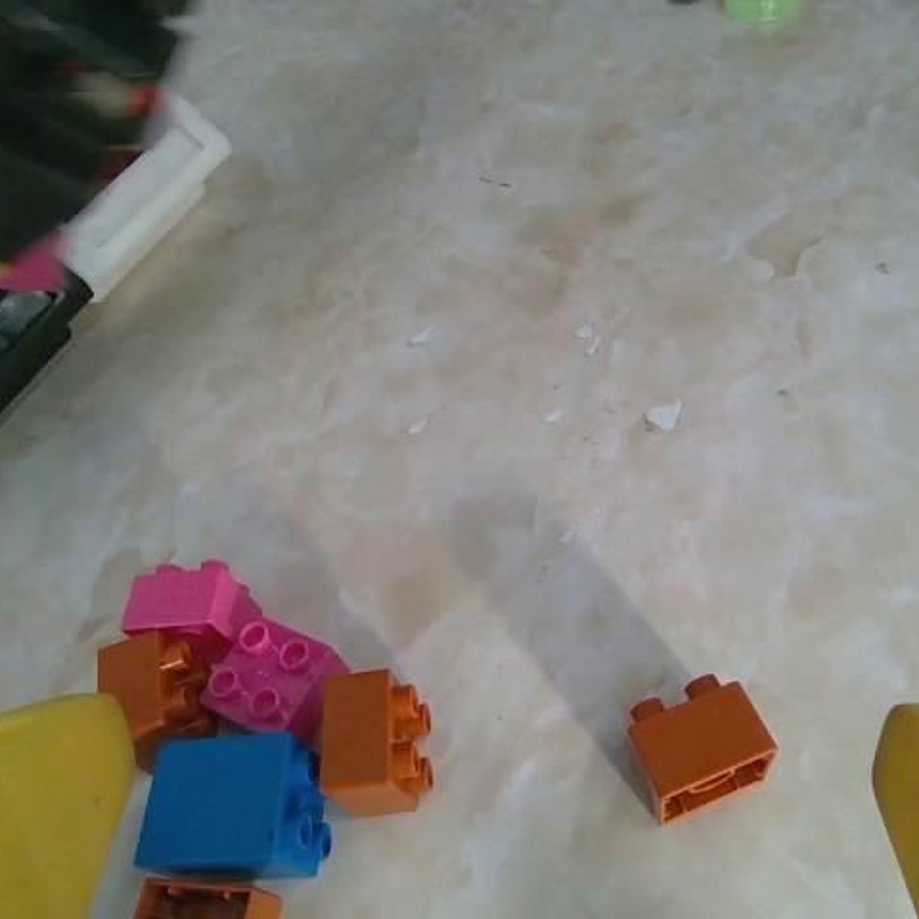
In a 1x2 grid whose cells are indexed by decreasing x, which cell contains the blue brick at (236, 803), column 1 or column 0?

Column 1.

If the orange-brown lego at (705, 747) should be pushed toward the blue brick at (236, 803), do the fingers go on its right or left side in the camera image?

Right.

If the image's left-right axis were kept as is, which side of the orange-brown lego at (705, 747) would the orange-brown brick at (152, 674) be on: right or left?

Left.

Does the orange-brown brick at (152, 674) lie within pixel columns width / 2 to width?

No.

